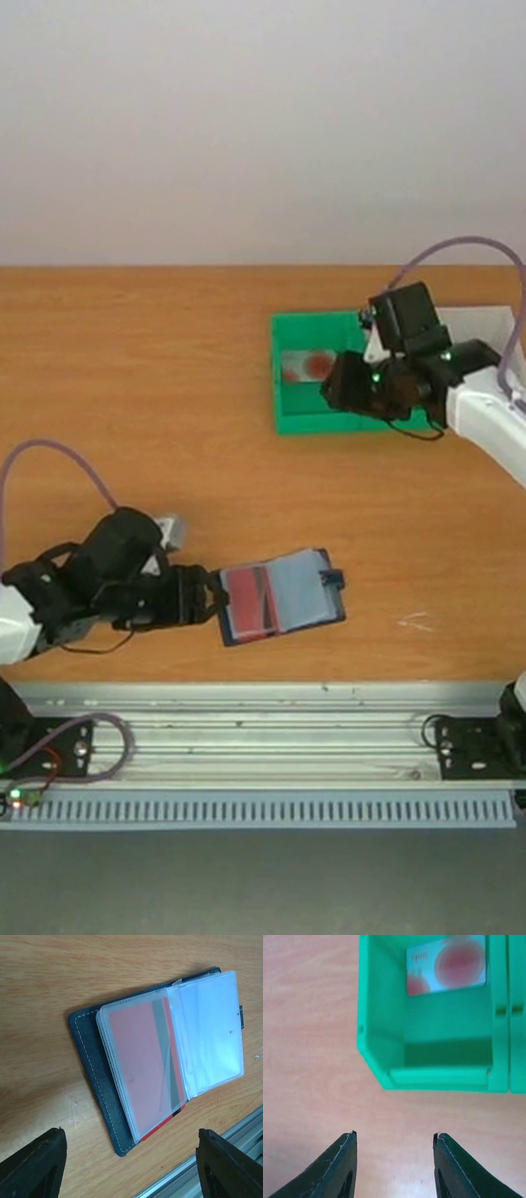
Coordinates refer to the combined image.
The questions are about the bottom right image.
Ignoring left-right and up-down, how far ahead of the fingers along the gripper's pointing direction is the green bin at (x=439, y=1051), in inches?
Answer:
5.9 in
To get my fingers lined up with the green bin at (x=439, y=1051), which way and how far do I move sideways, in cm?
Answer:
right by 4.8 cm
